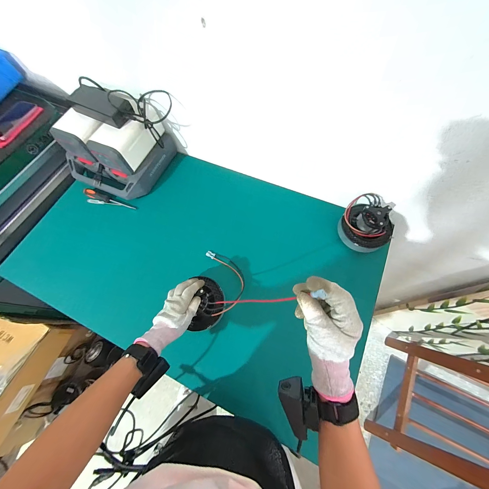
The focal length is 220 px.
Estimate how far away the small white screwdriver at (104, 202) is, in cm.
70.9
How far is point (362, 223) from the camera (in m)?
0.515
